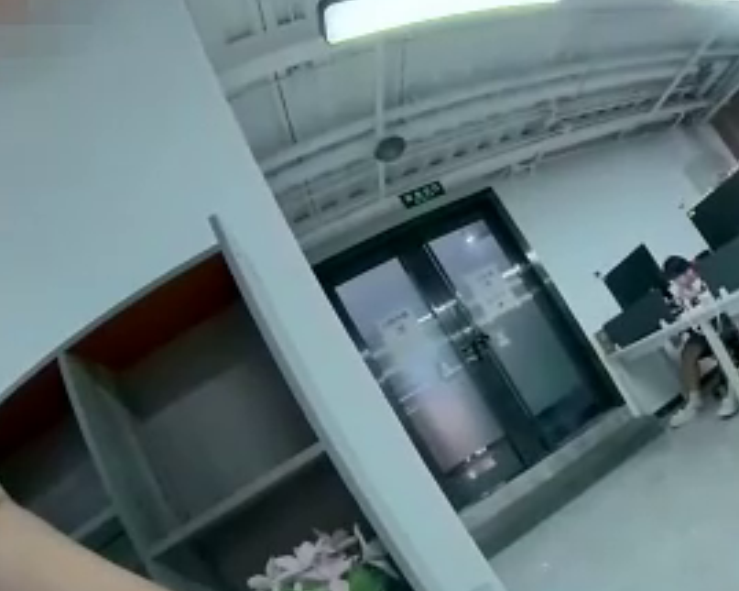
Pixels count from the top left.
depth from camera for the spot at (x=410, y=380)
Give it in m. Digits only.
3.069
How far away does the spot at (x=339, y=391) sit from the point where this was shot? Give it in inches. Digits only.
22.7
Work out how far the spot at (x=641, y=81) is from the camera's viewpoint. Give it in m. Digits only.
3.119
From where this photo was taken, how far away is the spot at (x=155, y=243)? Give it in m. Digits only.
0.711
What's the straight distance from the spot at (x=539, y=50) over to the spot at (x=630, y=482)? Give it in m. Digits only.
2.920
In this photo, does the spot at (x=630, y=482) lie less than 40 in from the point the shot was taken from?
nope
